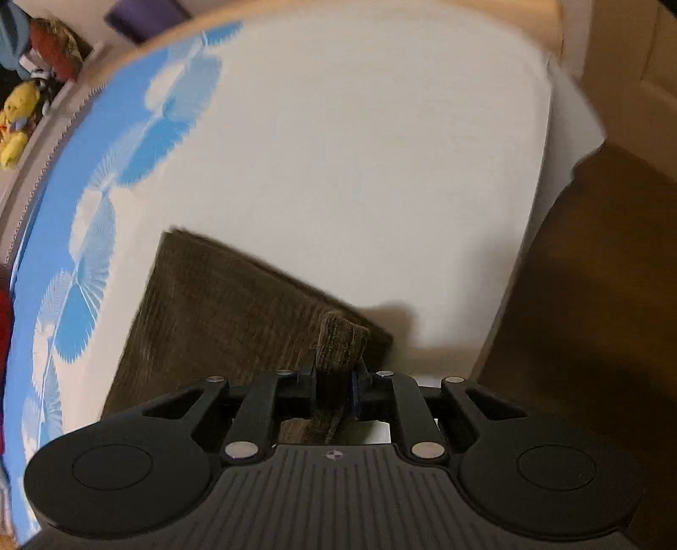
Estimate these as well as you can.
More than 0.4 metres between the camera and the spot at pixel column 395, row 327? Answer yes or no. no
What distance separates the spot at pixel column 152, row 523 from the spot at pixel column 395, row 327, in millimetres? 158 millimetres
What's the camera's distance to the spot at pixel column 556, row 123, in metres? 0.168 metres
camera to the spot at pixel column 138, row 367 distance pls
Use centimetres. 21.8 centimetres
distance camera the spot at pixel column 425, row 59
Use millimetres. 224 millimetres
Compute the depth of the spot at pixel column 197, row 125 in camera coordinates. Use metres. 0.340 metres
